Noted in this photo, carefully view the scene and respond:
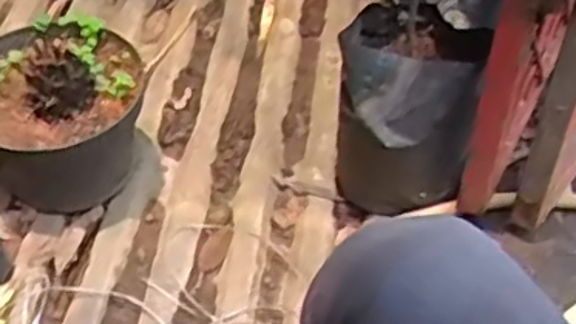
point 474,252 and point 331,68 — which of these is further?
point 331,68

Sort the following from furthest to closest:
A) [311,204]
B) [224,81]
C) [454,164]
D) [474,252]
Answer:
[224,81] → [311,204] → [454,164] → [474,252]

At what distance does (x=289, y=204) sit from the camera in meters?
1.103

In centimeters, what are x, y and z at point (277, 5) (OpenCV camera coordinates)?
(-1.8, -25.7, 145.8)

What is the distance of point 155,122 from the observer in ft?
4.079

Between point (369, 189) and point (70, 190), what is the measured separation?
1.177 feet

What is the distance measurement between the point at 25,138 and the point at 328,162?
37.5 cm

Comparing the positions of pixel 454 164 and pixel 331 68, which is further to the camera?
pixel 331 68

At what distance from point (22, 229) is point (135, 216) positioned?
0.135 meters

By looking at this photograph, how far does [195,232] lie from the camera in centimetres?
106.0

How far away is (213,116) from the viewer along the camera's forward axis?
1.184 m

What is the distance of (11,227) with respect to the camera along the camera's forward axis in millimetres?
1075

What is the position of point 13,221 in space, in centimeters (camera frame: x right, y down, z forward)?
(-33.1, 7.2, 106.9)

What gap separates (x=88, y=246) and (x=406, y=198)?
376mm

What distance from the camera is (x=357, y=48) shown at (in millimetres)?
971

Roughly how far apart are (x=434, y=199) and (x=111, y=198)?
39.5 cm

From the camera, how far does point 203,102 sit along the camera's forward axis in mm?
1224

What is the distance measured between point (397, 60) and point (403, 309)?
1.924 ft

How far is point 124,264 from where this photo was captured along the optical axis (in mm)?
1019

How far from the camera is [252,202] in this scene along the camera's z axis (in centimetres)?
110.9

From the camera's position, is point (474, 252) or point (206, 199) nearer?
point (474, 252)

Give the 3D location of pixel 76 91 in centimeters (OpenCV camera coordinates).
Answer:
(-23.7, -7.9, 100.0)

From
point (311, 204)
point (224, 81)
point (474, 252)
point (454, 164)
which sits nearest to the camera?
point (474, 252)
